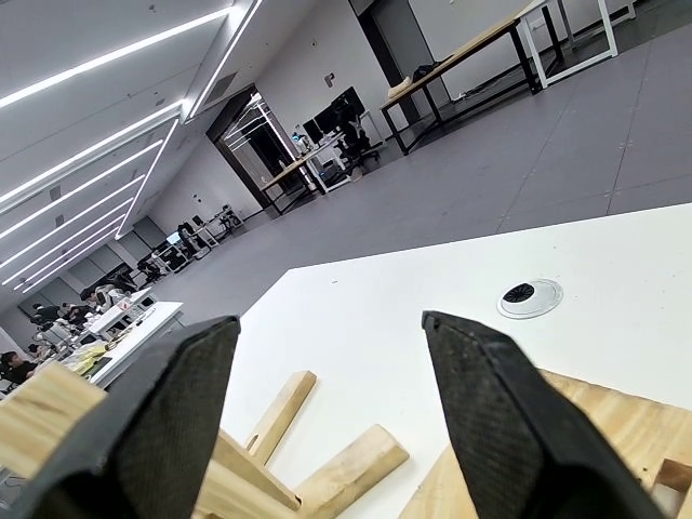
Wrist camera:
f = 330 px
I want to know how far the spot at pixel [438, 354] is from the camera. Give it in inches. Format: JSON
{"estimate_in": 3.6}

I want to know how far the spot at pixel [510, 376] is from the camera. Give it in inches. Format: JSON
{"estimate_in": 2.5}

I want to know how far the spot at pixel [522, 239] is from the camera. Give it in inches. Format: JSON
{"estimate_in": 15.5}

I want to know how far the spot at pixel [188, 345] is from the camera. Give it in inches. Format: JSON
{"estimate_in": 2.9}

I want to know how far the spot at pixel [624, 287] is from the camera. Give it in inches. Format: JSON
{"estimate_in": 10.7}

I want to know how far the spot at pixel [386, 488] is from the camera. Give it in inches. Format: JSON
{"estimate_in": 10.2}

